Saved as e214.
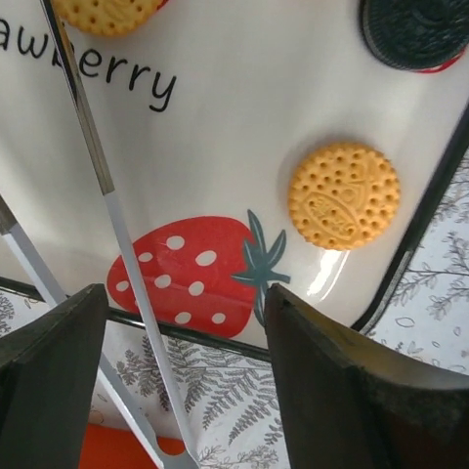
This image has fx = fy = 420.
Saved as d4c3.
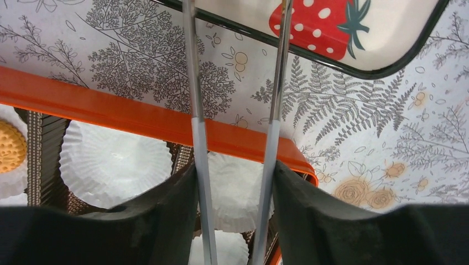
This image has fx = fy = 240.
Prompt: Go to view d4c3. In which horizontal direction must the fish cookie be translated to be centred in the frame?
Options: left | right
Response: right

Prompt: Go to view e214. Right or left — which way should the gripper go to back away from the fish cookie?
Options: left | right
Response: left

